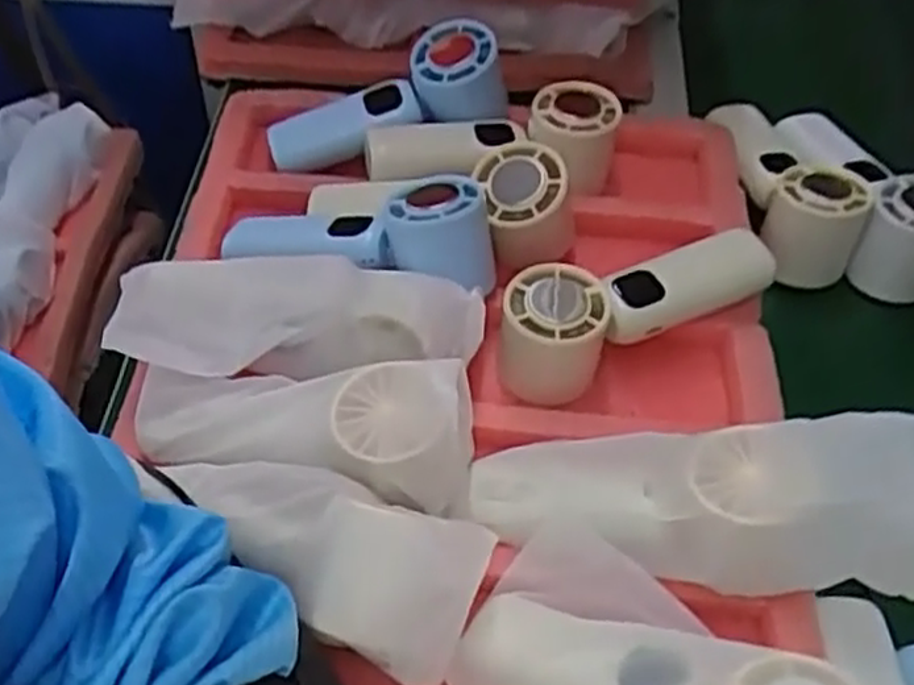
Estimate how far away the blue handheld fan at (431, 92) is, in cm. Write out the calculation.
Endpoints: (268, 128), (499, 62)
True size ≈ 15.3 cm
Size in the image = √((499 − 268)² + (128 − 62)²) = 240 px
Focal length ≈ 910 px
Depth = focal length × true size ÷ size in the image = 910 × 15.3 ÷ 240 = 58.0 cm
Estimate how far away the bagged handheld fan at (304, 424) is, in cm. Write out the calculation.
Endpoints: (136, 437), (472, 437)
True size ≈ 15.6 cm
Size in the image = 472 − 136 = 336 px
Depth = focal length × true size ÷ size in the image = 910 × 15.6 ÷ 336 = 42.2 cm
